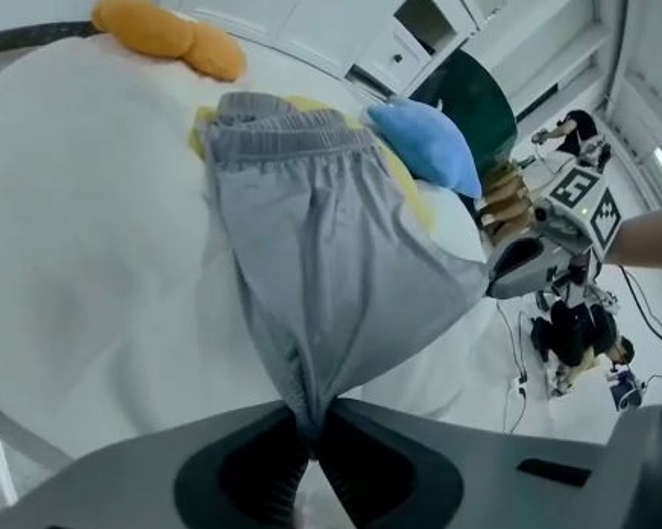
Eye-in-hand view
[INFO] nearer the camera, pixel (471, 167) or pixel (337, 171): pixel (337, 171)
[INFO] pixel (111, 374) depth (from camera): 0.082m
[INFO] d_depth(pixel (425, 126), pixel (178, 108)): 0.269m
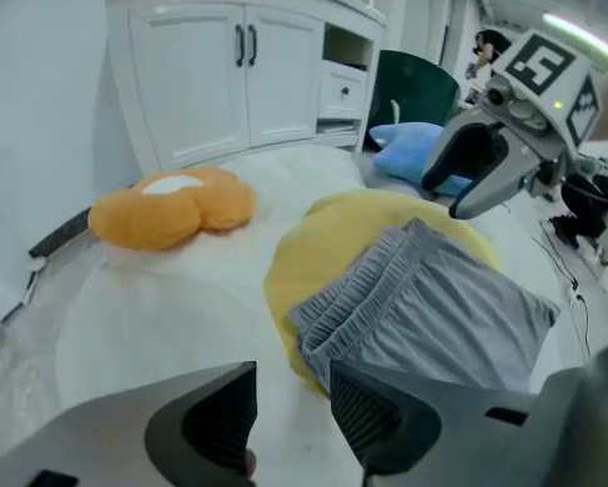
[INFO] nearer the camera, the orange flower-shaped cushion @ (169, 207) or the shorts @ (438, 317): the shorts
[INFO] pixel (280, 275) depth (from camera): 0.220m
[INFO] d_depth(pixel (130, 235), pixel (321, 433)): 0.097m
